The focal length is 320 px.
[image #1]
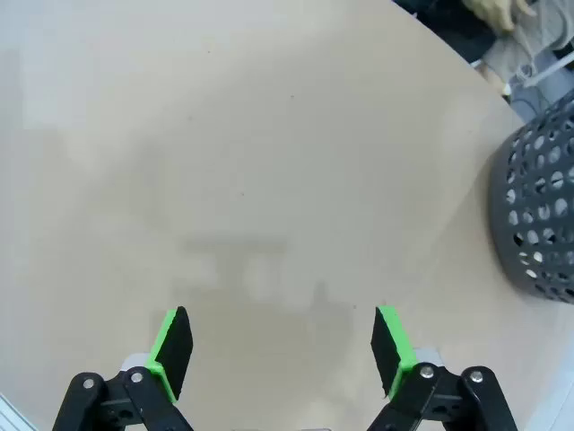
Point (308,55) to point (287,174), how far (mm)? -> 121 millimeters
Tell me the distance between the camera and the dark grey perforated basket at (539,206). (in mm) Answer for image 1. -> 210 millimeters
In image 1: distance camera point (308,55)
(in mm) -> 275 millimeters
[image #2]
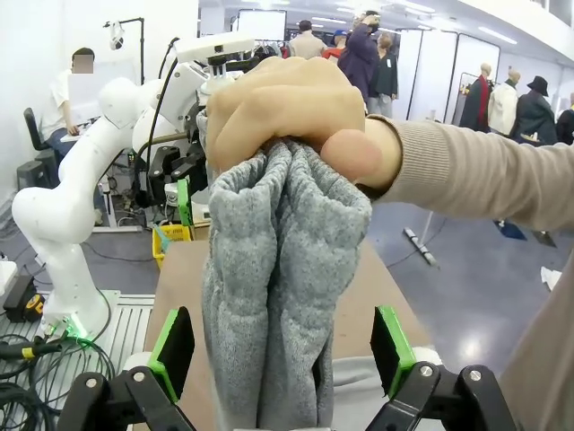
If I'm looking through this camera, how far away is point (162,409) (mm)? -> 76 millimeters
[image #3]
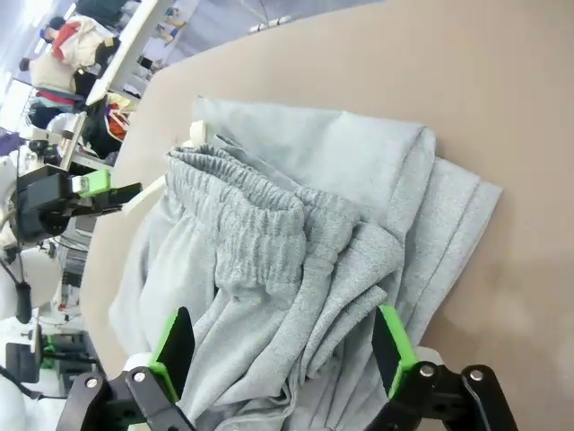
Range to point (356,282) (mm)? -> 171 millimeters
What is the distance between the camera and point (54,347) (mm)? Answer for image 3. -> 2736 millimeters
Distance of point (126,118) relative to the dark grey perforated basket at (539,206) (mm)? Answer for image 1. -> 349 millimeters
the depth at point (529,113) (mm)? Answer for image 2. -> 2524 millimeters
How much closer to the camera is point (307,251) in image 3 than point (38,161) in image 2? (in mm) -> 2469 millimeters
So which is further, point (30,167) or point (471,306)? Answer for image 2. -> point (30,167)
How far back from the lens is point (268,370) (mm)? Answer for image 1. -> 235 millimeters
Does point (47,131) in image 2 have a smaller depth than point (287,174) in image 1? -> no
